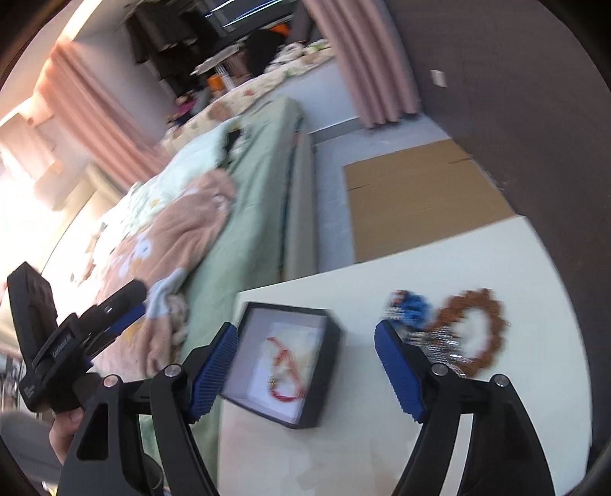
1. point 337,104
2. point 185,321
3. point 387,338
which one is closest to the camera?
point 387,338

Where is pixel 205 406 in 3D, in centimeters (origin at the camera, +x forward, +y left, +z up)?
(6.7, 3.6, -5.2)

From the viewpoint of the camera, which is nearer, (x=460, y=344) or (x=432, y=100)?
(x=460, y=344)

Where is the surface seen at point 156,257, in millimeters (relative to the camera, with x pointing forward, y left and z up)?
(454, 336, 9)

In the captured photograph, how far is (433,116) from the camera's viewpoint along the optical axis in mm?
1121

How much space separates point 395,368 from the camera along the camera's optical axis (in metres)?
0.083

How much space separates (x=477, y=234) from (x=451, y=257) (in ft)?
0.173

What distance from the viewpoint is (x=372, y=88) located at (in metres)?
1.108

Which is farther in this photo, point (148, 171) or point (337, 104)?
point (148, 171)

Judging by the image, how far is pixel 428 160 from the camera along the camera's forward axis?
1002 millimetres

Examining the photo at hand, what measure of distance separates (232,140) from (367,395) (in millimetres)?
937

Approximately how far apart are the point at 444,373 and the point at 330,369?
0.573ft

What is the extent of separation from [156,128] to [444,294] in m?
2.394

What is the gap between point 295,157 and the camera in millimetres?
994

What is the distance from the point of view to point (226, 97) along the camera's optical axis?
4.266ft

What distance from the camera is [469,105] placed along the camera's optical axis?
2.147ft

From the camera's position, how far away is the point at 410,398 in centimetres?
6.6
